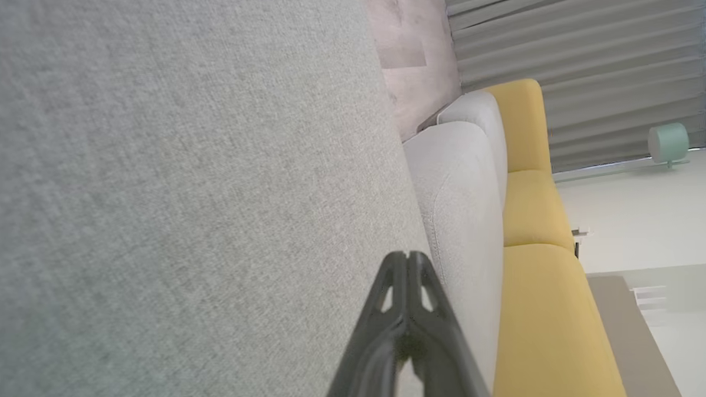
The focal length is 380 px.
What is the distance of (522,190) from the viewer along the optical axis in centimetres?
223.4

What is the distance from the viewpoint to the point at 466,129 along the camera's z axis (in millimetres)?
1306

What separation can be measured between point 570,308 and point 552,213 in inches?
32.42

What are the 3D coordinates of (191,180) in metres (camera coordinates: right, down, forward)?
(-0.057, -0.006, 0.143)

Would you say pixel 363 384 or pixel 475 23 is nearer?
pixel 363 384

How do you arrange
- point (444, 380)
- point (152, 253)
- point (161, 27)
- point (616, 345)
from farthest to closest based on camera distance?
point (616, 345) > point (161, 27) > point (152, 253) > point (444, 380)

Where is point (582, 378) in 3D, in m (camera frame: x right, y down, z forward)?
(0.581, 0.459, 0.845)

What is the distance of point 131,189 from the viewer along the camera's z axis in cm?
12.3

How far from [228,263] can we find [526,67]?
3.639 meters

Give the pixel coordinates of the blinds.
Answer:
[572,18]

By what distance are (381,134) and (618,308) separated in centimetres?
167.0

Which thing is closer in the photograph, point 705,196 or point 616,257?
point 616,257

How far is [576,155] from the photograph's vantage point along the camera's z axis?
10.739 feet

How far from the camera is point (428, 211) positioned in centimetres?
61.8

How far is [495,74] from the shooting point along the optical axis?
332.0cm

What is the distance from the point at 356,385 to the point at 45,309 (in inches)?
3.37

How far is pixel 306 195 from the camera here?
20.2 cm

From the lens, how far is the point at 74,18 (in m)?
0.120
